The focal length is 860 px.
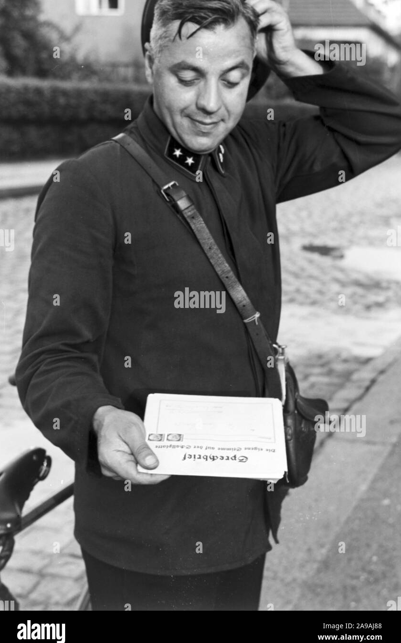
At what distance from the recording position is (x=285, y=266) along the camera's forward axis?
963 cm

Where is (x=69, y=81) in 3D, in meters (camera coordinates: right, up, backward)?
(-3.24, 5.94, -21.29)

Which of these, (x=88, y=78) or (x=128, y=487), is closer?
(x=128, y=487)

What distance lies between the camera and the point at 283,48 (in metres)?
2.11

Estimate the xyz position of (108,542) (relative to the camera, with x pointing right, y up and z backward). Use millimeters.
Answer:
(-206, -492, -1913)

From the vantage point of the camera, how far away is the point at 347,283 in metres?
8.82

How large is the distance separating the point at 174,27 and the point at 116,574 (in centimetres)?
119

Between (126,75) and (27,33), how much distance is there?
319 cm

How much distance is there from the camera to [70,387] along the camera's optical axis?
1.58 meters

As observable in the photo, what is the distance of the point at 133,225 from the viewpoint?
5.78 feet

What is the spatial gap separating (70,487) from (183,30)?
146cm

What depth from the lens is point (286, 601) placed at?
10.8 ft

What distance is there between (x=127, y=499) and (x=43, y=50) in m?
22.3

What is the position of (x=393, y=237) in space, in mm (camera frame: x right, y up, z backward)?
(2768, 1203, -12349)

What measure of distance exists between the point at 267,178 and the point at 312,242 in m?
9.42

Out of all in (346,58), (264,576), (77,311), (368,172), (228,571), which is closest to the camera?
(77,311)

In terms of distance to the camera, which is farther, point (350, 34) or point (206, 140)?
point (350, 34)

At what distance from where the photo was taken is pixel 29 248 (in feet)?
33.2

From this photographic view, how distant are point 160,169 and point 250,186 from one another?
266 millimetres

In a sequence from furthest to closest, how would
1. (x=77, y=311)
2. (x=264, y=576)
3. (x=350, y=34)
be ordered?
(x=350, y=34), (x=264, y=576), (x=77, y=311)

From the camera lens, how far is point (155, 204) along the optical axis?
1.79 meters

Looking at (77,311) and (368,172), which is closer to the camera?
(77,311)

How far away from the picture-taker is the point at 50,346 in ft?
5.39
